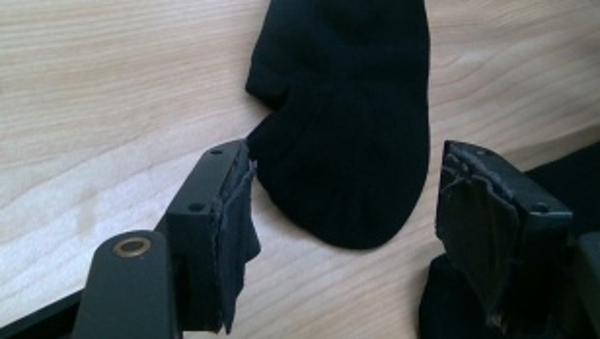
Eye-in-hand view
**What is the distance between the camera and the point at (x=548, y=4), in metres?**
0.25 metres

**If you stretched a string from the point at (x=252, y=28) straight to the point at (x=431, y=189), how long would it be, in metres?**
0.11 metres

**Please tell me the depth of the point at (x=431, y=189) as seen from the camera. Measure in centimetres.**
19 centimetres

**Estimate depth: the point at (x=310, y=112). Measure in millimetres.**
178 millimetres

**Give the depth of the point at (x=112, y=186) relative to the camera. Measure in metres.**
0.15 metres

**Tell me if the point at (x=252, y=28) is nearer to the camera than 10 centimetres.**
no

